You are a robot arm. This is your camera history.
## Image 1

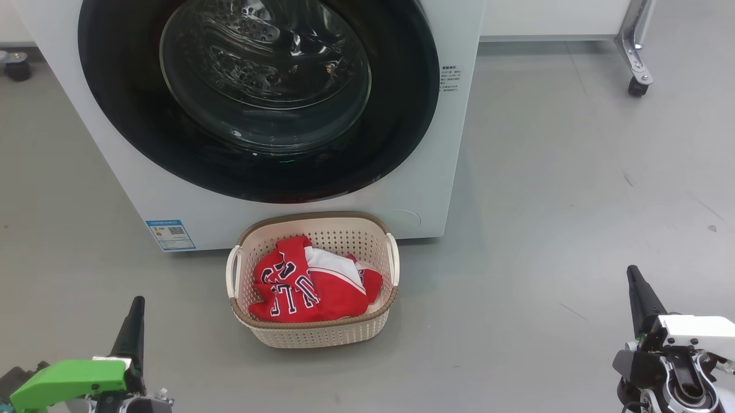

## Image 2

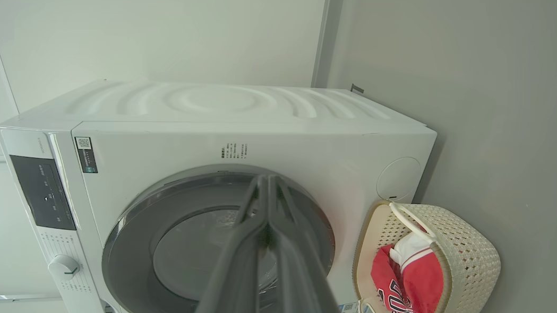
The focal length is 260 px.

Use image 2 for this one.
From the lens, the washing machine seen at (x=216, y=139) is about 397 millimeters away.
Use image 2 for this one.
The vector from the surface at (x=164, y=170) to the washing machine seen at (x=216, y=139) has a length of 95 millimeters.
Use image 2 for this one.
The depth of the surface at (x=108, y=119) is 371 millimeters.
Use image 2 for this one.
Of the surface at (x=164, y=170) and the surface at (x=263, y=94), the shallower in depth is the surface at (x=164, y=170).
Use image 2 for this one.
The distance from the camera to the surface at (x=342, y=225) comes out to 544 millimeters.
